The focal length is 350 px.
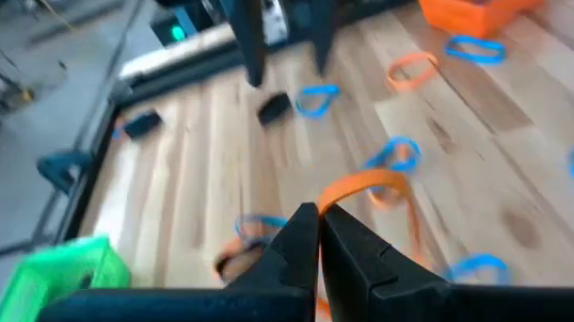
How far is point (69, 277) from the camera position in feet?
1.254

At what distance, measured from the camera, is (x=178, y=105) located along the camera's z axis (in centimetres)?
57.8

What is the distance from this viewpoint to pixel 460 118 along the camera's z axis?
0.366 m

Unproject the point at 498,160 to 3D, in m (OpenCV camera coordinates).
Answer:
(0.197, 0.000, 0.319)

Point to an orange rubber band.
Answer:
(373, 181)

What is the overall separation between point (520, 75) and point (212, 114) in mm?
400

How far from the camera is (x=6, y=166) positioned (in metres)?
2.554

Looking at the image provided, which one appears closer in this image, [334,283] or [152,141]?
[334,283]

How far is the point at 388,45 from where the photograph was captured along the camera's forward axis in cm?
49.0

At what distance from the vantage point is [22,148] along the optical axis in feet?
8.685

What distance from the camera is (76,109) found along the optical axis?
2.795 metres

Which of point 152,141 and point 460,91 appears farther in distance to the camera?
point 152,141

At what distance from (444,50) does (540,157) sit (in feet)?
0.645

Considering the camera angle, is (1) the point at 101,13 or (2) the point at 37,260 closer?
(2) the point at 37,260

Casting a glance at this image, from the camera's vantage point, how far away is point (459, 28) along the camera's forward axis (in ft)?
1.440

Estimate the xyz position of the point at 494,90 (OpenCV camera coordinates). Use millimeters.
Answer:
(227, -78, 375)

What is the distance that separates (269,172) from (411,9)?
349mm

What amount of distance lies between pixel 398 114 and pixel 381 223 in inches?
5.65
